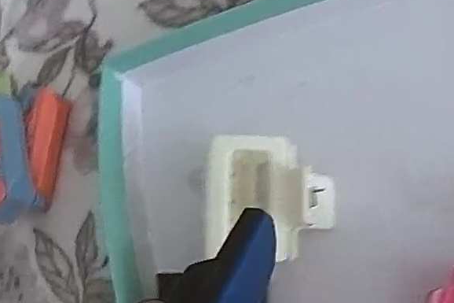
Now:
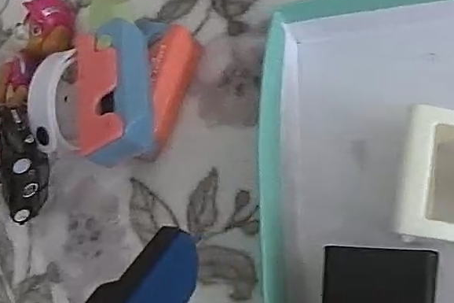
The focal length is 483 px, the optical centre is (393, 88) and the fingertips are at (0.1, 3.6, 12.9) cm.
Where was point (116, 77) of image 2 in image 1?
out of view
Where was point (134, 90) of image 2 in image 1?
[11, 155]
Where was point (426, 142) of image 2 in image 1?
[223, 171]
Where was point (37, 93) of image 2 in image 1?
out of view
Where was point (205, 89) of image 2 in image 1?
[77, 141]
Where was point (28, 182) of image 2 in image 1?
out of view
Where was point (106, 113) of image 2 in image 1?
out of view
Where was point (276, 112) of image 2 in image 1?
[117, 157]
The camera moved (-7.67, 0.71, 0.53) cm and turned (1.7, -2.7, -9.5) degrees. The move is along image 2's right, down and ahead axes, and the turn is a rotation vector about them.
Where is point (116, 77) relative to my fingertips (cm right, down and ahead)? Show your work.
Match in image 1: out of view, so can't triangulate
Estimated depth ≈ 19.7 cm
Right of the camera ≈ -12.8 cm
Down from the camera ≈ -0.5 cm
From the fingertips = (right, down, depth) - fingertips = (-12.8, -0.5, 19.7) - (0.1, 3.6, 12.9) = (-12.9, -4.1, 6.8) cm
Between the fingers? no
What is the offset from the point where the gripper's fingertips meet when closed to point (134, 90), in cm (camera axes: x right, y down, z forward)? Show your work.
Match in image 1: (11, 155)
Lens distortion: too large to triangulate
Estimated depth ≈ 19.6 cm
Right of the camera ≈ -11.7 cm
Down from the camera ≈ 0.1 cm
From the fingertips = (right, down, depth) - fingertips = (-11.7, 0.1, 19.6) - (0.1, 3.6, 12.9) = (-11.8, -3.5, 6.7) cm
Between the fingers? no
